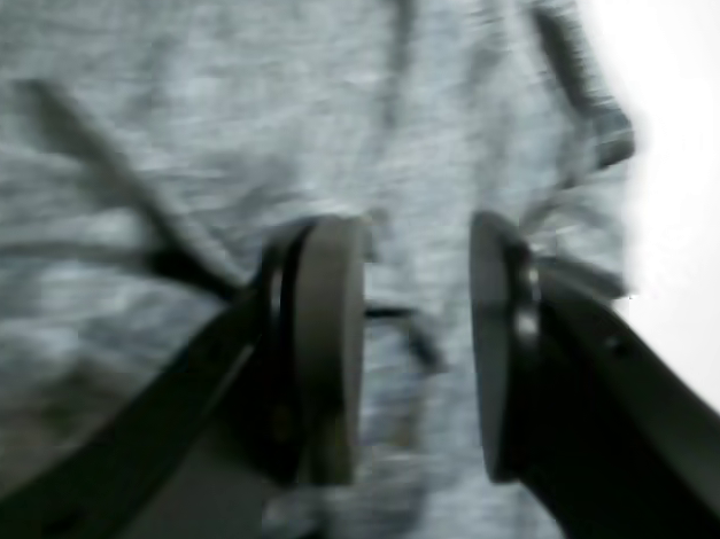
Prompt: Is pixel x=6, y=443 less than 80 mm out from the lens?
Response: no

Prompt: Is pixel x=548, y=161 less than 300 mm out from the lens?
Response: yes

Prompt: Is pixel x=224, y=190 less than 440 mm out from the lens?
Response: yes

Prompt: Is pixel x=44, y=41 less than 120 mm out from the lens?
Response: no

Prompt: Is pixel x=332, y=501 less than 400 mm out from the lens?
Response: yes

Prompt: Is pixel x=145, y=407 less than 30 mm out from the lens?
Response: no

